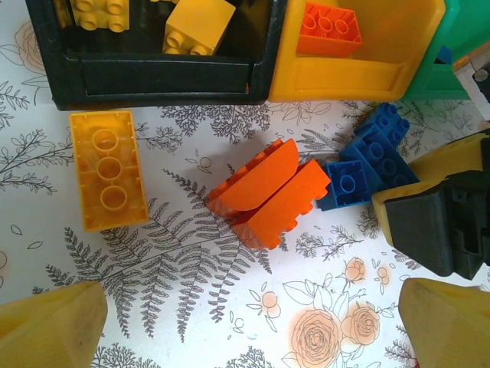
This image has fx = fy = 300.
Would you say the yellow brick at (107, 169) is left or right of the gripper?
left
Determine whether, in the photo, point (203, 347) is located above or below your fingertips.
below
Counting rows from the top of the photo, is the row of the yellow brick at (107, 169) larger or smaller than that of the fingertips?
smaller
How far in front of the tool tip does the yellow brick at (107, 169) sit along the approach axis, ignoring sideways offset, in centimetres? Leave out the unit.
7.9
